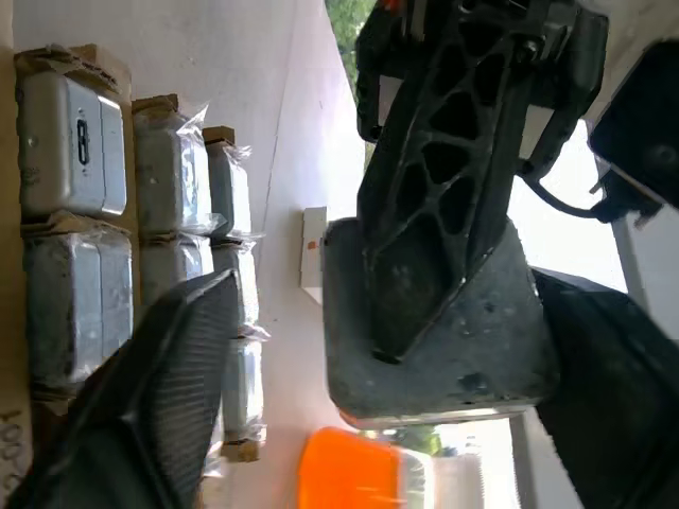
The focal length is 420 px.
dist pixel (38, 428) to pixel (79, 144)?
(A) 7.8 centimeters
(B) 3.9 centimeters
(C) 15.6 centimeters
A
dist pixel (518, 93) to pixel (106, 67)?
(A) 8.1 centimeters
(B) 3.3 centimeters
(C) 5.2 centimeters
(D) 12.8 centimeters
D
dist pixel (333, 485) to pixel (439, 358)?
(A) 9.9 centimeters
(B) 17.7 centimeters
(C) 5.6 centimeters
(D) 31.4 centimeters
D
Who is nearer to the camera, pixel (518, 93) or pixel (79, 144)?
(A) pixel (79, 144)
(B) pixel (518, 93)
B
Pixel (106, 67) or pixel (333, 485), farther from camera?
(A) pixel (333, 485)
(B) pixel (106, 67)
A
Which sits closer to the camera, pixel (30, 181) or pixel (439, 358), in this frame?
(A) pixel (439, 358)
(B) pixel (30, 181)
A
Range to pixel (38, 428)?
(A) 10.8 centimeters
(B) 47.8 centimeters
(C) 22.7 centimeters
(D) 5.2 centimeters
A
